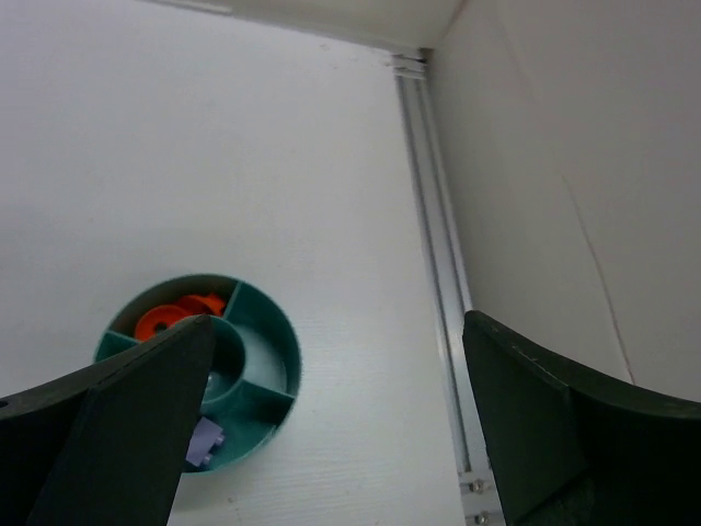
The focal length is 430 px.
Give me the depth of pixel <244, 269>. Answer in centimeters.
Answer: about 46.1 cm
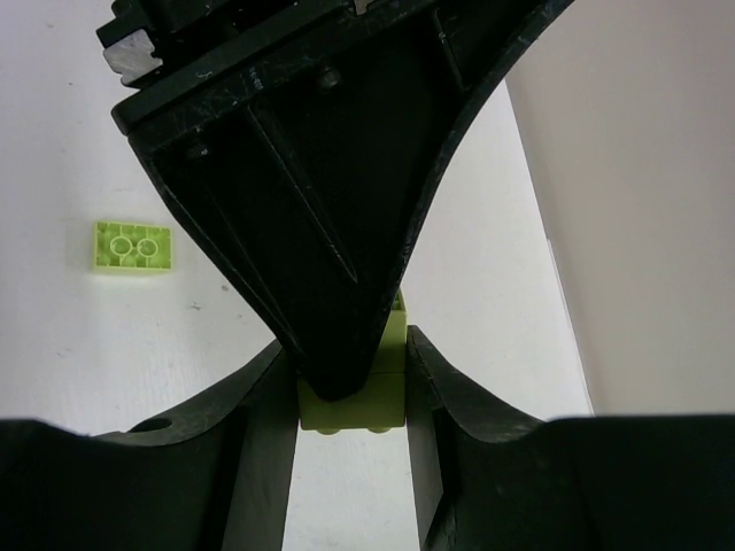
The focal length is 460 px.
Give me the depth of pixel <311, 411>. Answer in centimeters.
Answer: about 13.2 cm
